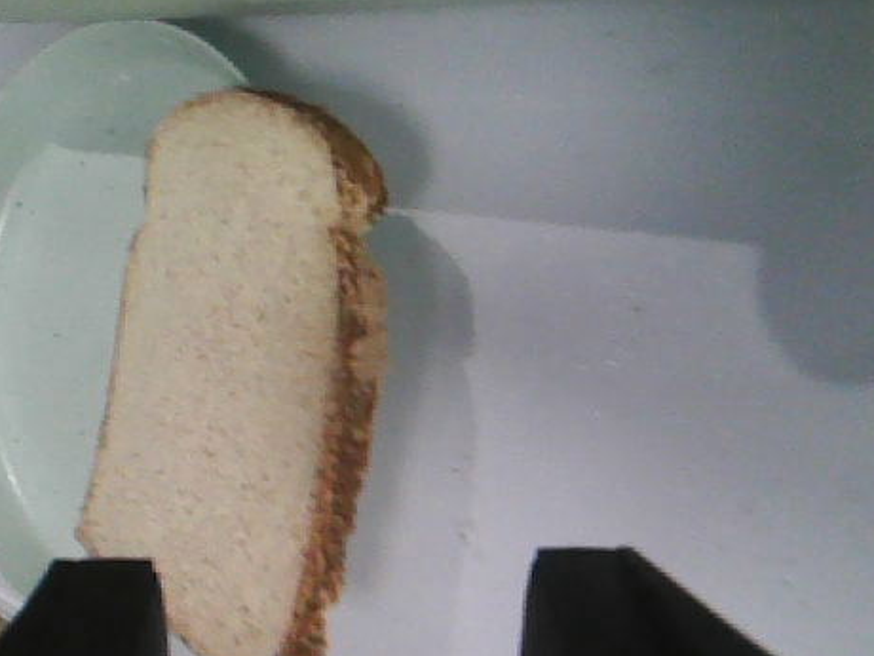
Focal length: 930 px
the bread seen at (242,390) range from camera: 23.1 cm
